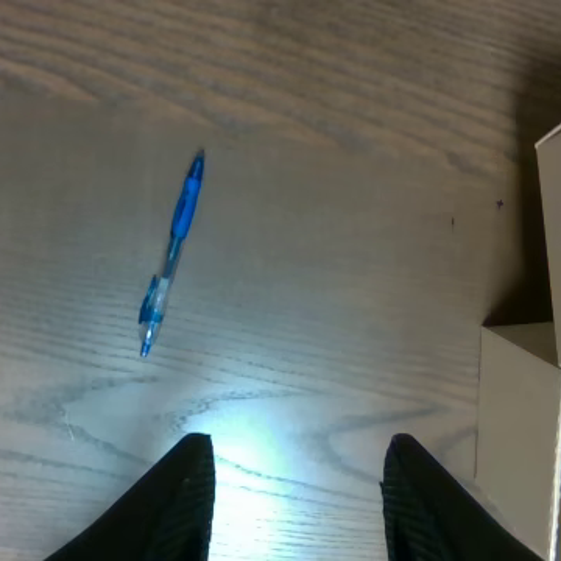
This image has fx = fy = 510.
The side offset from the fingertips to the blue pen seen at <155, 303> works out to ten centimetres left.
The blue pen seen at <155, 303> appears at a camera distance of thirty-five centimetres.
